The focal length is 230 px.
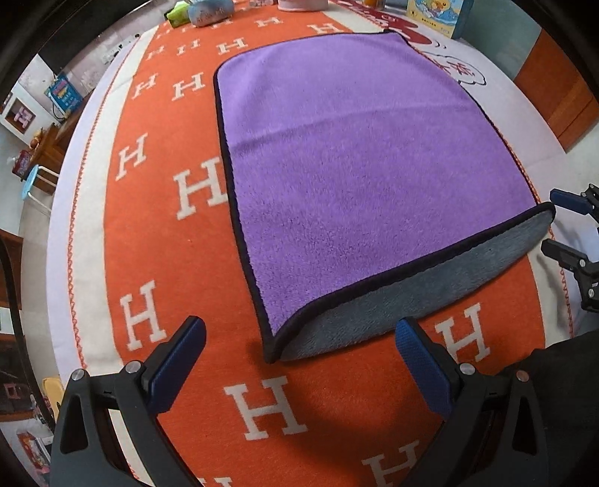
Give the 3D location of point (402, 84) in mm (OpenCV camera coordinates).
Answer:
(110, -179, 178)

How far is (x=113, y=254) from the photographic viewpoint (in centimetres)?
16.3

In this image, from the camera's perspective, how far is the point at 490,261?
4.79 inches

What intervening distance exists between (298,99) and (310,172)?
0.09 m

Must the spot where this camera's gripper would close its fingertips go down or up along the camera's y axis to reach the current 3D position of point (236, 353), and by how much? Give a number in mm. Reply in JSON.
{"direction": "down", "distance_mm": 31}

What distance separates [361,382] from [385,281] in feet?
0.23

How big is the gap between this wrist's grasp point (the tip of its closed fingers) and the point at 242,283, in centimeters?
4.4

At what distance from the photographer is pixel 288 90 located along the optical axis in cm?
18.1

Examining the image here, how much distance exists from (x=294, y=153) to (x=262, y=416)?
0.19 metres

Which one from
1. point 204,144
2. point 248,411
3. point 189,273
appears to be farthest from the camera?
point 204,144

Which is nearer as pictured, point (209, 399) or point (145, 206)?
point (209, 399)

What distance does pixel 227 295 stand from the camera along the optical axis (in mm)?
148

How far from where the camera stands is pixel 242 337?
0.14 metres

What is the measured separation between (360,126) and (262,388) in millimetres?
210

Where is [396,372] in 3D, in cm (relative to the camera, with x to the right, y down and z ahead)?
(6.5, 7.8, 12.8)

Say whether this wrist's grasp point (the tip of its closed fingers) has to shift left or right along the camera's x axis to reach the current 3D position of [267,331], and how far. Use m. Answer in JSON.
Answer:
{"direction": "left", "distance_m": 0.019}

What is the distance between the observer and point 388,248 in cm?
14.2

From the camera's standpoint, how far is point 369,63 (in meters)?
0.19

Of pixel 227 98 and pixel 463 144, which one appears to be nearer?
pixel 463 144

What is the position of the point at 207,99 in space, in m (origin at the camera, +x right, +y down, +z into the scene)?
(-0.099, -0.168, 0.197)

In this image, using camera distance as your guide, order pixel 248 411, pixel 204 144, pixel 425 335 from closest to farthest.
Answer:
pixel 425 335 < pixel 248 411 < pixel 204 144

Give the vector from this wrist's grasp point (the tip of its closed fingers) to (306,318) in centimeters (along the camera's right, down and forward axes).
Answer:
(0.4, -0.3, -2.0)

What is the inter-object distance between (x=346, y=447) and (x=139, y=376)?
0.462ft

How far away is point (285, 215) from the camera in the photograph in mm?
152

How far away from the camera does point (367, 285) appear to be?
114 millimetres

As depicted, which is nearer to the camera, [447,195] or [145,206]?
[447,195]

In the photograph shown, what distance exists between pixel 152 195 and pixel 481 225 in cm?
27.9
